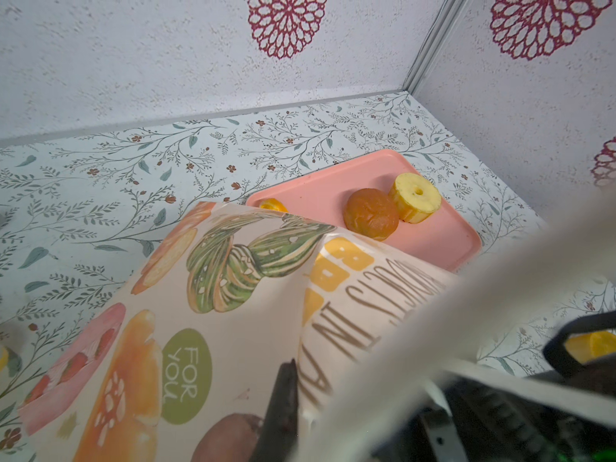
Question: depth check: the spot at pixel (79, 35) vs the spot at pixel (461, 147), which is farther
Answer: spot at pixel (461, 147)

Question: How far is the spot at pixel (30, 444) from where the picture was taken in cm? Leave out the unit.
Answer: 23.0

Question: How far back from the lens is the spot at pixel (556, 168) in cm? Leave out the unit.
Answer: 61.7

Question: Give the 3D distance separating the spot at pixel (70, 203) and the spot at pixel (184, 414). Give it in cm. Leave out the unit.
Answer: 40.4

Question: depth of the spot at pixel (70, 203)
Give it in cm. Leave out the unit.
Answer: 36.0

Question: What's the camera's distance to the spot at pixel (184, 414) in cm? Leave out the unit.
Answer: 10.3

